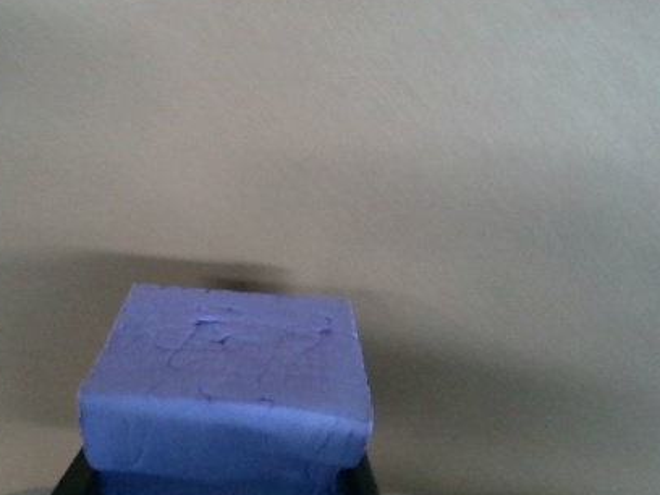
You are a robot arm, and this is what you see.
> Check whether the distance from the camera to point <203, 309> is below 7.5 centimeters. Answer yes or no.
no
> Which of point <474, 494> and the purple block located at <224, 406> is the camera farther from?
It would be point <474, 494>.
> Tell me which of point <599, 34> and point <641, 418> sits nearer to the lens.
Point <599, 34>.
